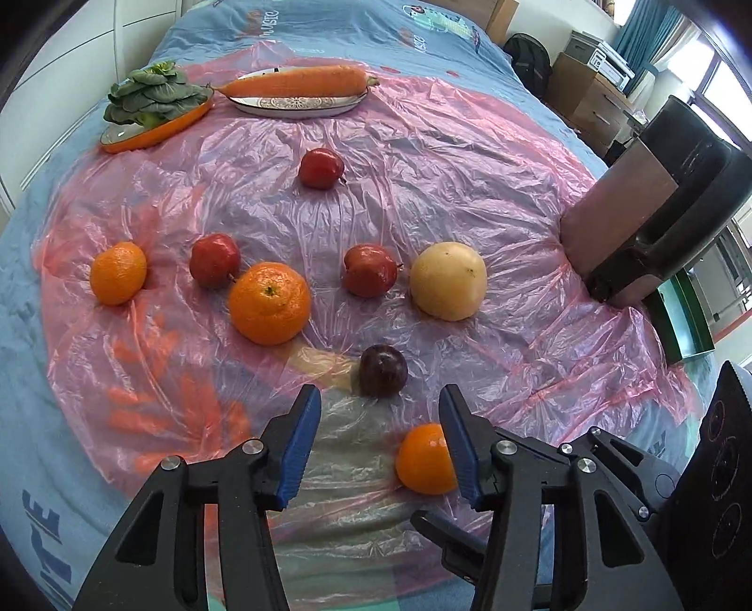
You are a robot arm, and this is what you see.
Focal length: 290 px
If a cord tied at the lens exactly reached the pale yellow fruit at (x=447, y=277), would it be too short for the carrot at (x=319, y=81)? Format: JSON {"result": "yes"}
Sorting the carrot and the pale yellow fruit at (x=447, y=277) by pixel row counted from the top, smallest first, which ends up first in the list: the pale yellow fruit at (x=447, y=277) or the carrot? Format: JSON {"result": "the carrot"}
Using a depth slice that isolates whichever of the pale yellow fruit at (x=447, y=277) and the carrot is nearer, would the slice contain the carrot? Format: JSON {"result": "no"}
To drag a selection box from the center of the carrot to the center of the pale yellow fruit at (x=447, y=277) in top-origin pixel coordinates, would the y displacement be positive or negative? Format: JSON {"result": "positive"}
